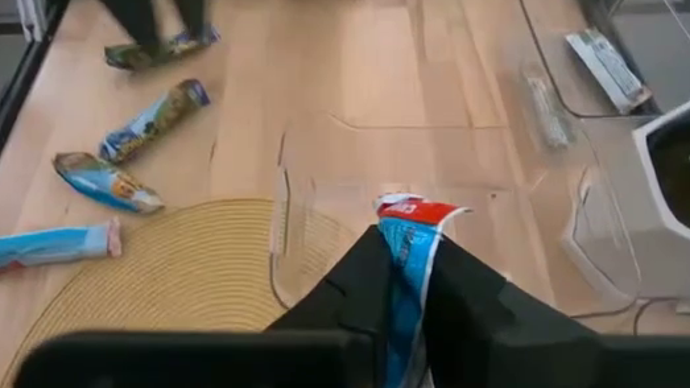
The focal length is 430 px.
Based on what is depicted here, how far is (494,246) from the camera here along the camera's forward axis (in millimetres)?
410

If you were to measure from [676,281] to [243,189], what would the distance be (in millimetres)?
382

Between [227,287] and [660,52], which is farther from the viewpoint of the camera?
[660,52]

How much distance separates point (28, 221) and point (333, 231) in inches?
11.95

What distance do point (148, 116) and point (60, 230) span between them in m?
0.140

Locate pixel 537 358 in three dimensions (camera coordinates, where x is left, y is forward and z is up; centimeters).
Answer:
(-2.3, 5.0, -1.9)

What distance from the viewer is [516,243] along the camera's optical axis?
1.344ft

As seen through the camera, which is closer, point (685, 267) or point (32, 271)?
point (685, 267)

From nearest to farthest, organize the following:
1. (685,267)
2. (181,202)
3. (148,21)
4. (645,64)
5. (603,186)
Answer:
(148,21) < (685,267) < (603,186) < (181,202) < (645,64)

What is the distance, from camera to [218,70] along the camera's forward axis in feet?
1.712

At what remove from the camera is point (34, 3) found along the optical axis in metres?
0.543

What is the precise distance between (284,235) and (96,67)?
1.105 feet

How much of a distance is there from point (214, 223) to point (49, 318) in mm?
159

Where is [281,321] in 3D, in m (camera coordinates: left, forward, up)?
(0.009, 0.061, -0.018)

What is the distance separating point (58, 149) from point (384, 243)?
501mm

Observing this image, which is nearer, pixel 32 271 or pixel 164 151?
pixel 32 271

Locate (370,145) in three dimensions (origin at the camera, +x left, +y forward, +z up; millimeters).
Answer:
(-28, 467, 53)

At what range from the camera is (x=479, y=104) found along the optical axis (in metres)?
0.491

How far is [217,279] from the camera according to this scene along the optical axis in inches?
15.62

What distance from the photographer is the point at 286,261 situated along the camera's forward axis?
0.404 m

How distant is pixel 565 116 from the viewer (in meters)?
0.460

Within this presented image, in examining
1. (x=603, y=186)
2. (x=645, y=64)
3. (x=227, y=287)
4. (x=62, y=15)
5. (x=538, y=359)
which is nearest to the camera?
(x=538, y=359)

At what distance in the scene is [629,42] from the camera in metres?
0.506
